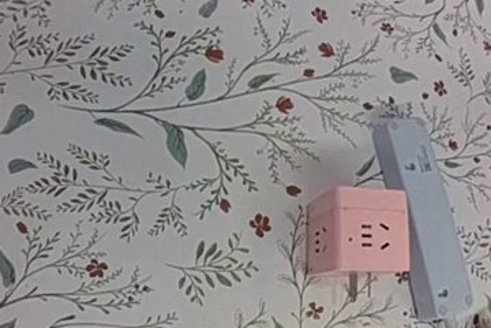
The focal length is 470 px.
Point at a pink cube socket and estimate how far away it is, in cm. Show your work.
Position in the image: (359, 224)
Edges: (358, 189), (358, 271)
Size in pixels = 271 - 189 = 82 px
Real size ~ 5.6 cm
Distance = focal length * real size / size in pixels = 470 * 5.6 / 82 = 32.1 cm
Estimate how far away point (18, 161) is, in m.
0.34
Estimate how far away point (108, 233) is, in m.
0.33
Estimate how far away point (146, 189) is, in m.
0.35
